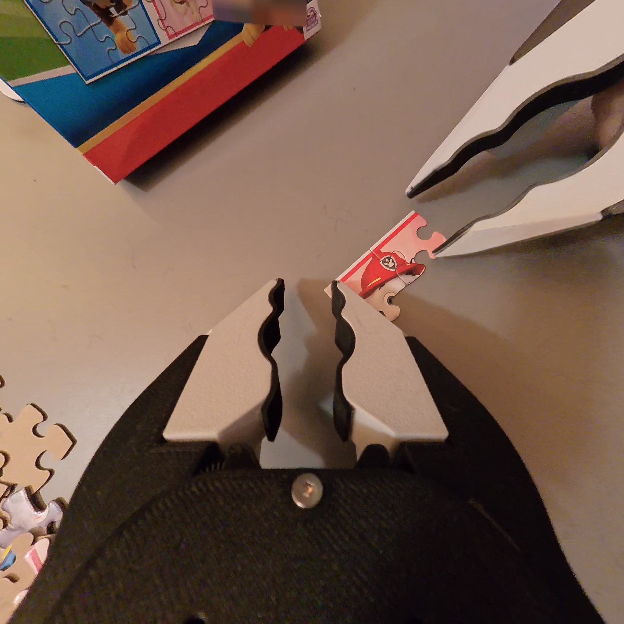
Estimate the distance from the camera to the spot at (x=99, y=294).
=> 6.6 in
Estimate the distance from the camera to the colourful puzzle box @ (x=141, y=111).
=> 6.0 in
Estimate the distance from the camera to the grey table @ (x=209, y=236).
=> 6.9 in
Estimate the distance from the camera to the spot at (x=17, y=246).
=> 7.0 in
